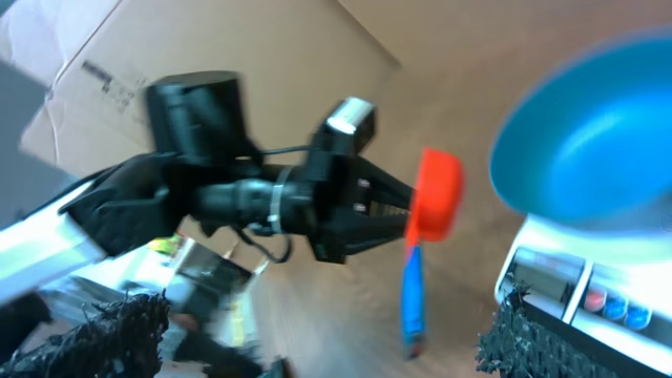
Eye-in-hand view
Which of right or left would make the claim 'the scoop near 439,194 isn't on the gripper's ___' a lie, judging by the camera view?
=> right
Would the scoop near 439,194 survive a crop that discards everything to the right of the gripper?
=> no
